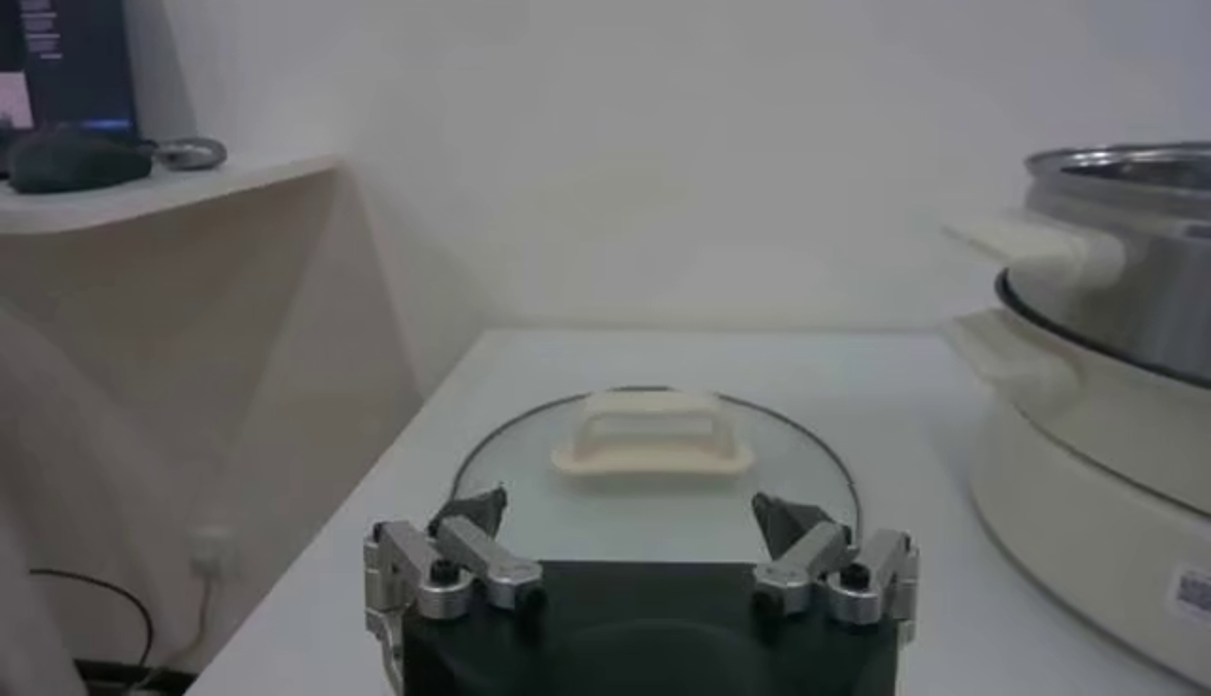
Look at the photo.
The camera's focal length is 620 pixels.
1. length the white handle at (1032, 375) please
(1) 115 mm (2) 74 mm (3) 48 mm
2
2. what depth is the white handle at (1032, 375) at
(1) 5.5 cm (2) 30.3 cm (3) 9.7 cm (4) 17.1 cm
2
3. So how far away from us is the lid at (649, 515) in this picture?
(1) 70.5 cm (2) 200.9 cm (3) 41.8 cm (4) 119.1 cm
3
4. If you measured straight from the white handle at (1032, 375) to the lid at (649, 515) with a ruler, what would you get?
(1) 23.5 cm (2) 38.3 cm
1
